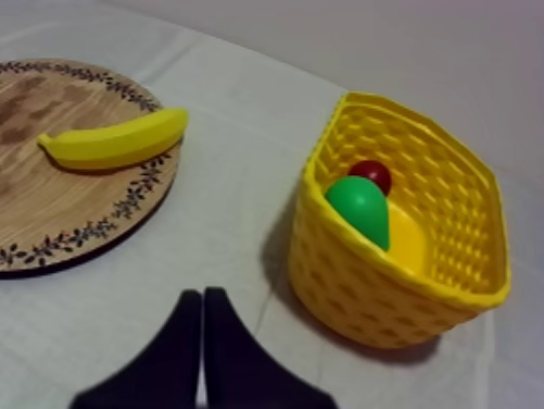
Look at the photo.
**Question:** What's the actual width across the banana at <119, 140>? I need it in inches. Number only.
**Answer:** 1.5

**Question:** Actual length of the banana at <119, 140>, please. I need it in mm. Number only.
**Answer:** 123

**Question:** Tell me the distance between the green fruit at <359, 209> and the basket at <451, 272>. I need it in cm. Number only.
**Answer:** 10.8

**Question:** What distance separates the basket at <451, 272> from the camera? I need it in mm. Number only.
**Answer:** 335

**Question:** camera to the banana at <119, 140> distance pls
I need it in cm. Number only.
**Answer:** 34.3

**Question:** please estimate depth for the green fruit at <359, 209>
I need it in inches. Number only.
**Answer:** 13.3

